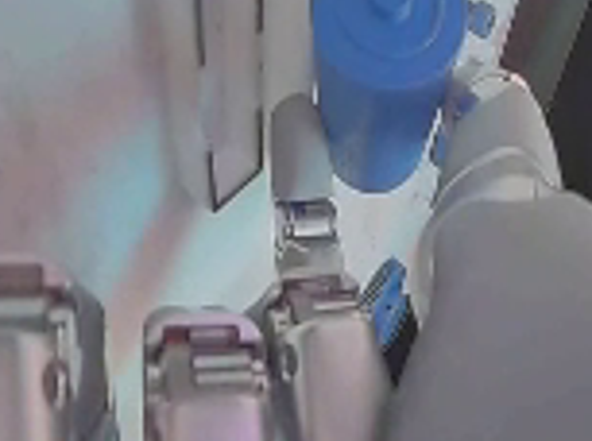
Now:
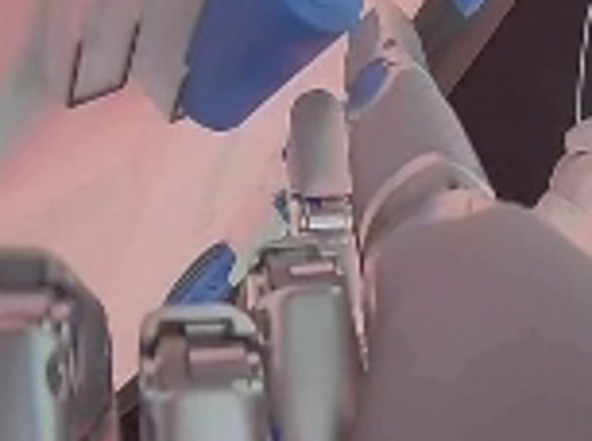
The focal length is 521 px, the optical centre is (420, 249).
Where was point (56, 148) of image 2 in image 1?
[217, 242]
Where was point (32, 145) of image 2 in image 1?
[194, 249]
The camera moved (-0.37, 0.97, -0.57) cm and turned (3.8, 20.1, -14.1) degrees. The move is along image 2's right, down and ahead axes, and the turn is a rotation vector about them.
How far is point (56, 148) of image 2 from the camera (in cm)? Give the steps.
Match in image 1: (217, 242)
Lens distortion: too large to triangulate
Estimated depth: about 13.2 cm
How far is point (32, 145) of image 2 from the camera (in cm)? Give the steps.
Match in image 1: (194, 249)
Lens distortion: too large to triangulate
Estimated depth: about 12.1 cm
